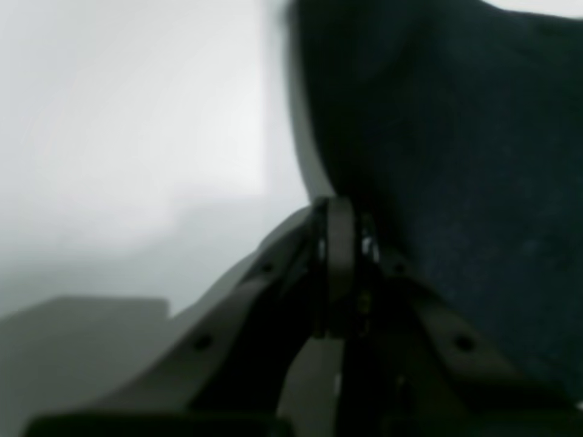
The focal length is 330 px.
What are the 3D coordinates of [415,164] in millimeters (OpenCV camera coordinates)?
(42, -18, 106)

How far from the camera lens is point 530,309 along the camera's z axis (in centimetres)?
11.9

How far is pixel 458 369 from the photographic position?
5.2 centimetres

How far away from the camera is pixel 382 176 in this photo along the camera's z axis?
4.12 inches

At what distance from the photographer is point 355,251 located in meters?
0.090

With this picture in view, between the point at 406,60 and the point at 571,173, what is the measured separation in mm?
80

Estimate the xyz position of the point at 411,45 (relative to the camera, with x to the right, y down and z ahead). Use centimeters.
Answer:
(4.3, -6.2, 11.4)

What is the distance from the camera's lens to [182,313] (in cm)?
10.8

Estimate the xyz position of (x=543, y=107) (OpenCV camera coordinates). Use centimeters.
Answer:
(9.6, -4.3, 11.4)

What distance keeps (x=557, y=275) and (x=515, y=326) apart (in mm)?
27

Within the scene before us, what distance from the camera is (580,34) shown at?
124mm

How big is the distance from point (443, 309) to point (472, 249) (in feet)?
0.187

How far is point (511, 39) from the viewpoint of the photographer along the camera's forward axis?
0.119 metres

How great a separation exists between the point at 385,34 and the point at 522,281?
10.6cm

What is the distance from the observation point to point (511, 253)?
11.5 cm

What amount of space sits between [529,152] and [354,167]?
0.231 feet

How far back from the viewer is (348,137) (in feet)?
0.345

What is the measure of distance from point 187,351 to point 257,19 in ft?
0.324
